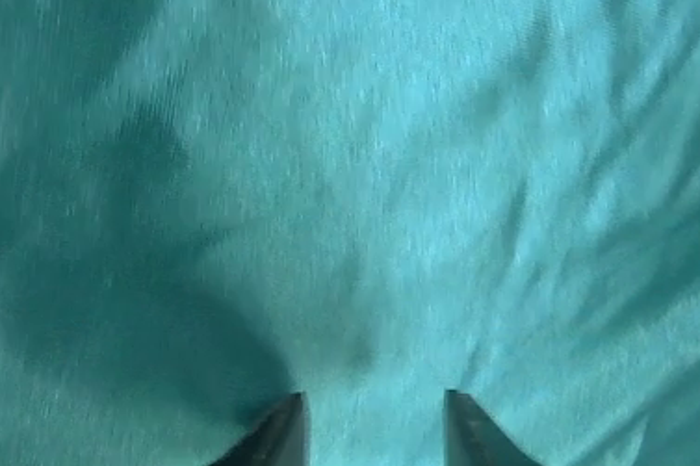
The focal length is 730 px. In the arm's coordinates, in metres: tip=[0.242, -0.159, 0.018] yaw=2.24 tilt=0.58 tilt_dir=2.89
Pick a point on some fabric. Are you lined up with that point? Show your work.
Fabric: at (151, 153)
Spot straight below the gripper: (349, 383)
Error right in the picture: about -0.034 m
Error up in the picture: about 0.057 m
Picture right, in the arm's axes = (cos(yaw), sin(yaw)) = (cos(2.24), sin(2.24)) = (-0.620, 0.784)
Picture up, in the arm's axes = (-sin(yaw), cos(yaw)) = (-0.784, -0.620)
Move = error right * picture right + error up * picture up = -0.034 * (-0.620, 0.784) + 0.057 * (-0.784, -0.620) = (-0.024, -0.062) m
New position = tip + move = (0.242, -0.159) + (-0.024, -0.062) = (0.218, -0.221) m
Distance to move = sqrt((-0.024)^2 + (-0.062)^2) = 0.066 m
Lined up (within 0.02 m)? 0.066 >= 0.02, so no
